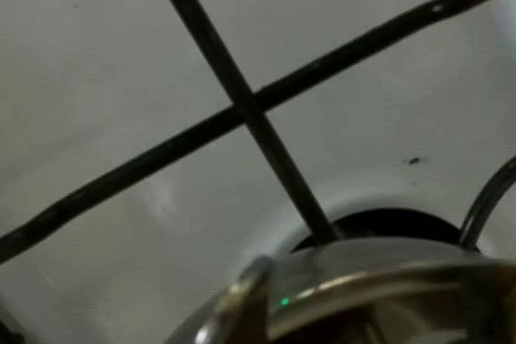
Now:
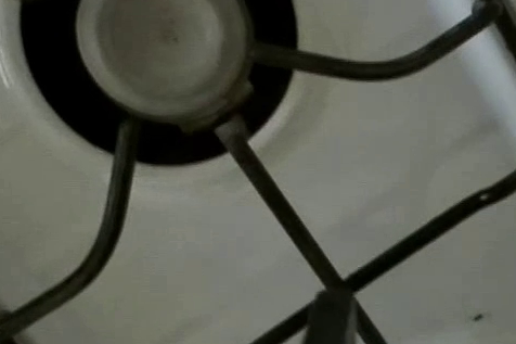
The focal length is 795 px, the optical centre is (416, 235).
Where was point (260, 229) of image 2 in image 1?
[157, 23]
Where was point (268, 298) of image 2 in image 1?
[163, 112]
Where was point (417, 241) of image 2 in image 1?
[350, 55]
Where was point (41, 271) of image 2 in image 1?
out of view
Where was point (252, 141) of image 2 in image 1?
out of view
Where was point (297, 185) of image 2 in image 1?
out of view
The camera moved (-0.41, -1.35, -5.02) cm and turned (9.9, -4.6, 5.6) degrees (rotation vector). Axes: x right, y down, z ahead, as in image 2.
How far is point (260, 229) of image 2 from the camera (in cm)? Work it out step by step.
Same point in image 1: (157, 23)
Lens distortion: small
Corrected for the turn = (157, 23) rotated by (-9.9, 4.6, -5.6) degrees = (220, 190)
Disparity in x = 220 - 260 = -40 px
Pixels from centre = 220 - 416 = -196 px
Depth = (focal length * move right - pixels from centre * move ahead) / disparity = (795 * (-0.41) - (-196) * (-5.02)) / (-40) = (-325.95 - 983.92) / (-40) = -1309.87 / (-40) = 32.7 cm
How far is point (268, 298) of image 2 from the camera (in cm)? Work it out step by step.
Same point in image 1: (163, 112)
Lens distortion: small
Corrected for the turn = (163, 112) rotated by (-9.9, 4.6, -5.6) degrees = (230, 273)
Disparity in x = 230 - 268 = -38 px
Pixels from centre = 230 - 416 = -186 px
Depth = (focal length * move right - pixels from centre * move ahead) / disparity = (795 * (-0.41) - (-186) * (-5.02)) / (-38) = (-325.95 - 933.72) / (-38) = -1259.67 / (-38) = 33.1 cm
